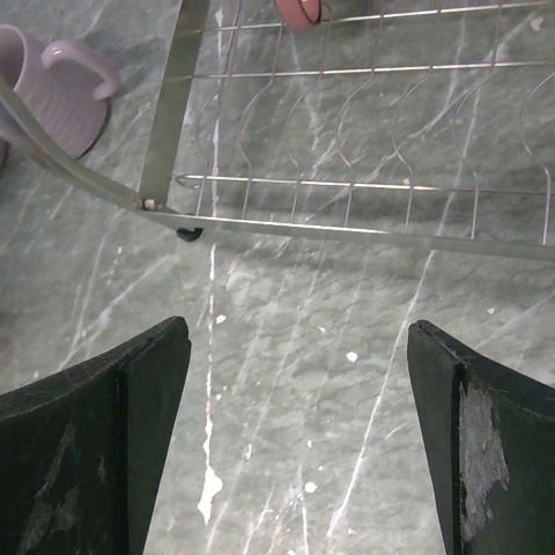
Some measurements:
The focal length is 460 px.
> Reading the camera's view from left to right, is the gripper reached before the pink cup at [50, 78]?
No
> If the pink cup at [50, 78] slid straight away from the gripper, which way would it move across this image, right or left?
Left
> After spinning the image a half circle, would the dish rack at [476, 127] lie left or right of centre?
Left
